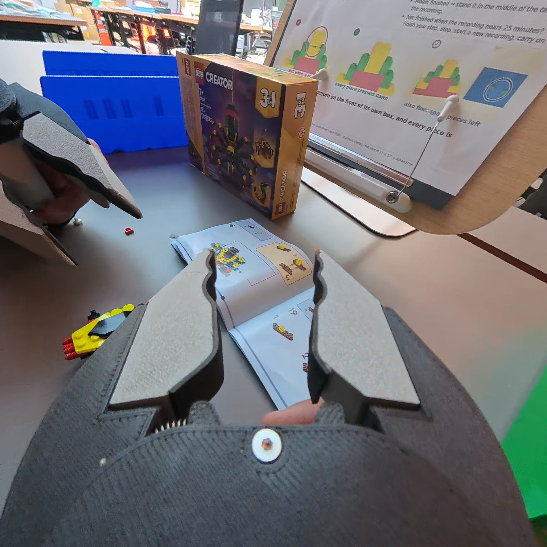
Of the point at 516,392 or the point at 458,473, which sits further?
the point at 516,392

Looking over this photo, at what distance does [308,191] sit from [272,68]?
159 millimetres

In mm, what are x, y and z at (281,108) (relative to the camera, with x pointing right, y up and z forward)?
(7, 151, 229)

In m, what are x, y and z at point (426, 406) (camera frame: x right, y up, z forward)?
(0.037, -0.033, 0.062)

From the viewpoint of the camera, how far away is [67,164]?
17.5 centimetres

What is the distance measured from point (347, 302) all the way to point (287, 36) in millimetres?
385

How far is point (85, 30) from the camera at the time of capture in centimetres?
455.9

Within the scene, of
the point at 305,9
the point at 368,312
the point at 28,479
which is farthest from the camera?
the point at 305,9

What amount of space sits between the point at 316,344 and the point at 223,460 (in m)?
0.040

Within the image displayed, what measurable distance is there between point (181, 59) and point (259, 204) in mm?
202

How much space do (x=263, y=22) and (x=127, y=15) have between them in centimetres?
229.5

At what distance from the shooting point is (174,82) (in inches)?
14.68

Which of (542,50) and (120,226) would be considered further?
(120,226)

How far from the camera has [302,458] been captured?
0.048 metres

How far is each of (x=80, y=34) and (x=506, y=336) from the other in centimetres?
346.0

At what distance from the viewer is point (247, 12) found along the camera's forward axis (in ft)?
15.657

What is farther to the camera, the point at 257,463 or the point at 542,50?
the point at 542,50

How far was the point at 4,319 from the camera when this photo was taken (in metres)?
0.184

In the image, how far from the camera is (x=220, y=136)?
1.023 ft

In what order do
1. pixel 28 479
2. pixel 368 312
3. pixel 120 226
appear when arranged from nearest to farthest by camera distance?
pixel 28 479
pixel 368 312
pixel 120 226

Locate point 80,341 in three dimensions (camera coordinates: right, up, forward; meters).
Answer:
(-0.125, -0.044, 0.155)

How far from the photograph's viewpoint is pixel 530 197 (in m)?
1.577

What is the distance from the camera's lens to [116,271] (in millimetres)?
230
